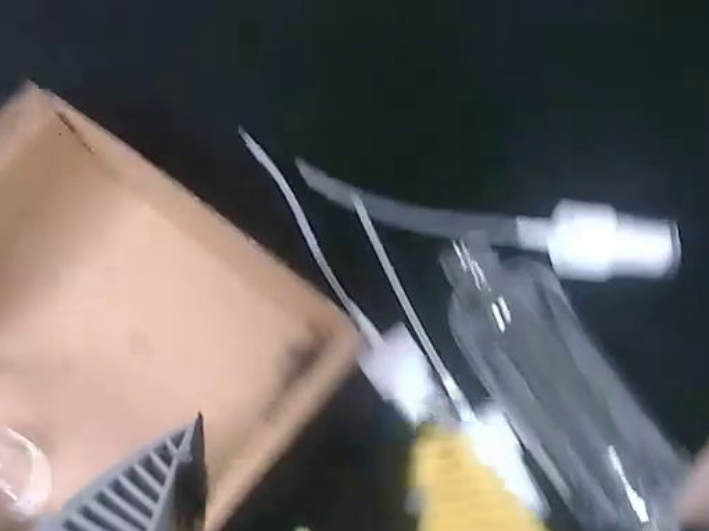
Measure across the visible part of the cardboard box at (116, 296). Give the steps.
Real size ~ 12.8 cm
Endpoints: (18, 428), (193, 195)
Apparent size = sqrt((193 - 18)**2 + (428 - 195)**2) = 291 px
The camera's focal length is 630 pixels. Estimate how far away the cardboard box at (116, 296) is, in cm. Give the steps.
Depth = focal length * real size / apparent size = 630 * 12.8 / 291 = 27.7 cm
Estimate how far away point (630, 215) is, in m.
0.259
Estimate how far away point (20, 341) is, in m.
0.282
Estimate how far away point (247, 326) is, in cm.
26.8
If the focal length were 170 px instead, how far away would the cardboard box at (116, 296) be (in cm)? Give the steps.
Depth = focal length * real size / apparent size = 170 * 12.8 / 291 = 7.5 cm
